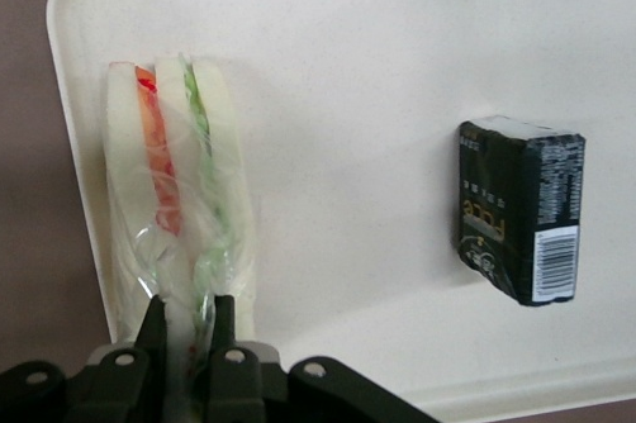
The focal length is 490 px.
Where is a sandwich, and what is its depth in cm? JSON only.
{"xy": [176, 194], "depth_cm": 16.7}
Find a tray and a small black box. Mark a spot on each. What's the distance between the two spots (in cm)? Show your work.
Tray: at (376, 36), depth ≈ 22.9 cm
Small black box: at (518, 209), depth ≈ 20.4 cm
Difference across the image ≈ 9.5 cm
Depth difference = 22.9 − 20.4 = 2.5 cm
Total distance = √(difference across the image² + depth difference²) = √(9.5² + 2.5²) = 9.8 cm
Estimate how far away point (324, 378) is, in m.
0.107
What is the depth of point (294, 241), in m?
0.248
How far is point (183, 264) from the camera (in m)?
0.154
